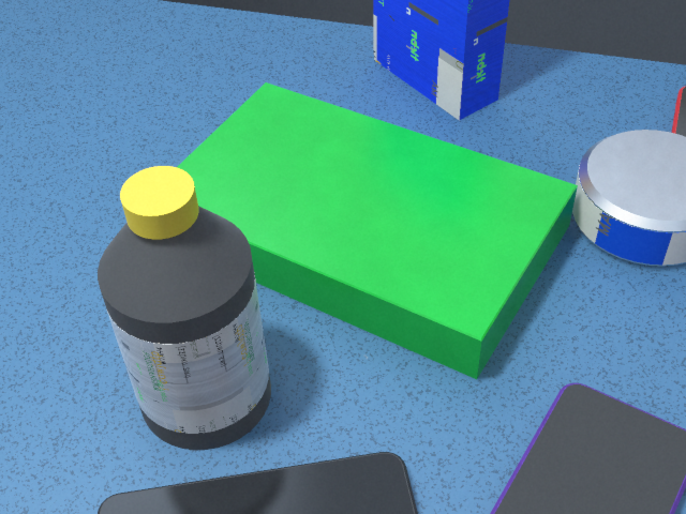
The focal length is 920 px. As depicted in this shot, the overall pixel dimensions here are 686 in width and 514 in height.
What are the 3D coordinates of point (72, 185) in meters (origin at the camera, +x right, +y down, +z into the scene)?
(-0.174, -0.046, 0.583)

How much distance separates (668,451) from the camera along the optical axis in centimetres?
42.9

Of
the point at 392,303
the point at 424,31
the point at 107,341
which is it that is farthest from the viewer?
the point at 424,31

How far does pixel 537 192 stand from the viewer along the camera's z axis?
51.6 cm

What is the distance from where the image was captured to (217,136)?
560 millimetres

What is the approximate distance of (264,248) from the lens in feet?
1.62

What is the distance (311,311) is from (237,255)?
4.79 inches

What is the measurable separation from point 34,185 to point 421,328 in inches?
11.00

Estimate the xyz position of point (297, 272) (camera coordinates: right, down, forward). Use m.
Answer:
(-0.024, 0.008, 0.490)

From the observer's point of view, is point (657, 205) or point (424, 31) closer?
point (657, 205)

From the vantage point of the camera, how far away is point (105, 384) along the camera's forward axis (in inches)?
18.65

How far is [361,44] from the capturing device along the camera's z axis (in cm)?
68.1

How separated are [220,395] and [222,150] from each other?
0.607 ft

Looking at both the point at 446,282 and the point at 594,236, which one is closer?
the point at 446,282

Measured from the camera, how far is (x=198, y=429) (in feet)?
1.42

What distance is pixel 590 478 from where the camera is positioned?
421 mm

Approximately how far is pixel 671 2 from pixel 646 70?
321mm

